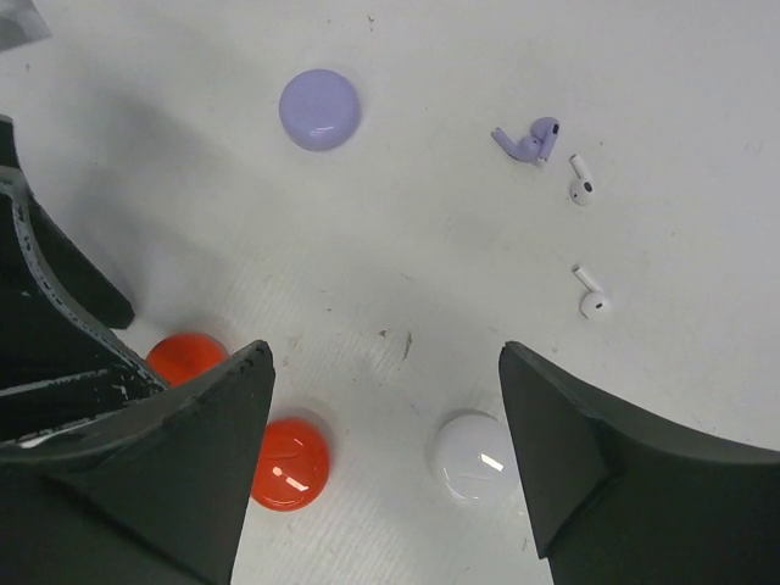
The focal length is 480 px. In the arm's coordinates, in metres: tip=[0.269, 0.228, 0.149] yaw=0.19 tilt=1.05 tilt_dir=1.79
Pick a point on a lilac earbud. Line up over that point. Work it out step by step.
Lilac earbud: at (534, 149)
Where the gripper would land: (402, 363)
Error right in the image ~ 0.079 m
Error up in the image ~ 0.127 m
Image right, in the arm's axes = (cos(yaw), sin(yaw)) = (cos(0.19), sin(0.19)) = (0.982, 0.189)
Image up, in the arm's axes = (-sin(yaw), cos(yaw)) = (-0.189, 0.982)
Move = error right * image right + error up * image up = 0.079 * (0.982, 0.189) + 0.127 * (-0.189, 0.982) = (0.054, 0.140) m
Target = tip + move = (0.269, 0.228) + (0.054, 0.140) = (0.323, 0.368) m
Length of the move = sqrt(0.054**2 + 0.140**2) = 0.150 m
Lined up to begin with (within 0.02 m)? 0.150 >= 0.02, so no
